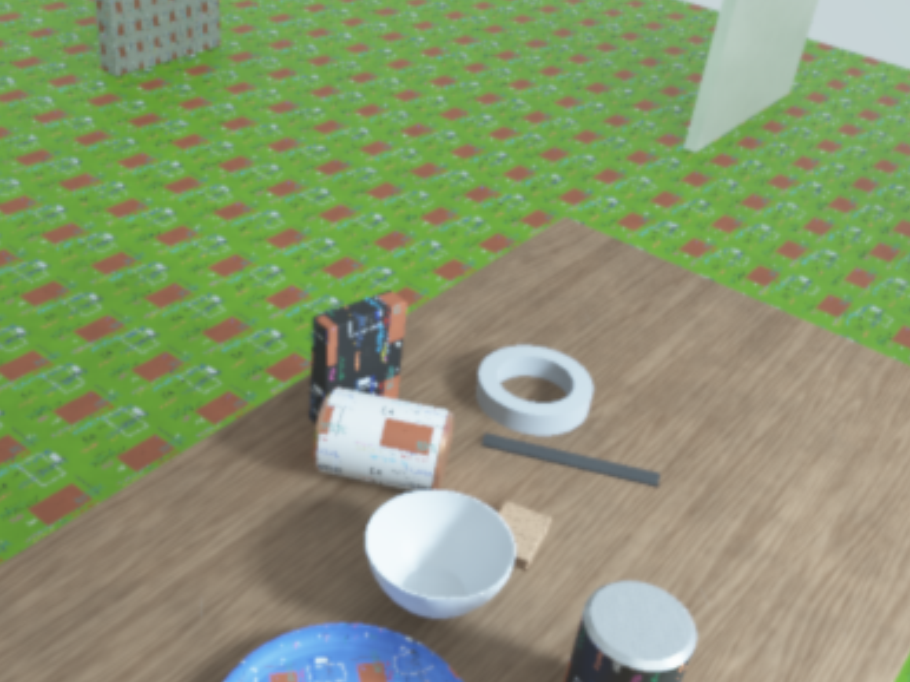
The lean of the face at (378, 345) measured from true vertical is 0°.
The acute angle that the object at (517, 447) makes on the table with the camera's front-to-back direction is 82°.
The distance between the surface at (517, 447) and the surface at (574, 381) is 10 cm.
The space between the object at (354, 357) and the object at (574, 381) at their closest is 8 cm.
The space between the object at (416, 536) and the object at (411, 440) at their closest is 4 cm.
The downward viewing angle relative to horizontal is 35°.
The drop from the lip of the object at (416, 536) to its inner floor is 5 cm.
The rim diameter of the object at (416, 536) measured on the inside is 11 cm.
